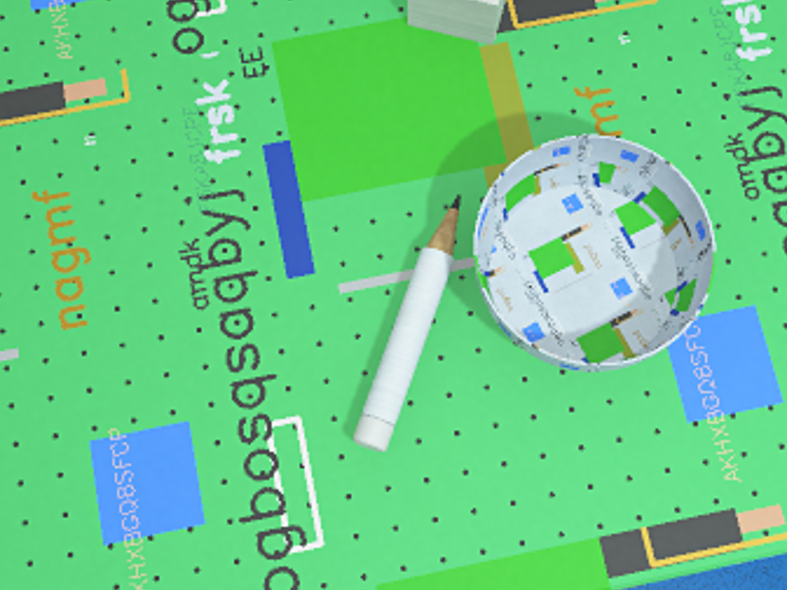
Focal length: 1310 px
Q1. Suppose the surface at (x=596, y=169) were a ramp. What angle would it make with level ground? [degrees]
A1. 75 degrees

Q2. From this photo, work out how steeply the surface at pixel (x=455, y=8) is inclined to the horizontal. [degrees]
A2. 89 degrees

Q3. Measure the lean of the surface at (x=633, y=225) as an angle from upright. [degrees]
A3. 90 degrees

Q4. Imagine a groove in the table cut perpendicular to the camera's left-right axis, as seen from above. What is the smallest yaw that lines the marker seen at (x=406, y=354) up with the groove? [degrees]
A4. 23 degrees

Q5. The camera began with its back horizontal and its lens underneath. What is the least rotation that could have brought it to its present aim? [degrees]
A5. 15 degrees

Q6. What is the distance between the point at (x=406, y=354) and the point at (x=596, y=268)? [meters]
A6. 0.108 m

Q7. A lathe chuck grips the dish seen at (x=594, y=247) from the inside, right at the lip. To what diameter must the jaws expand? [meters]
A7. 0.112 m

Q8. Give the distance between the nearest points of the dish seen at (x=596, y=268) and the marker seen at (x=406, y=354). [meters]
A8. 0.014 m

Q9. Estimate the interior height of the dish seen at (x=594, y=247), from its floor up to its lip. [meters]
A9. 0.045 m

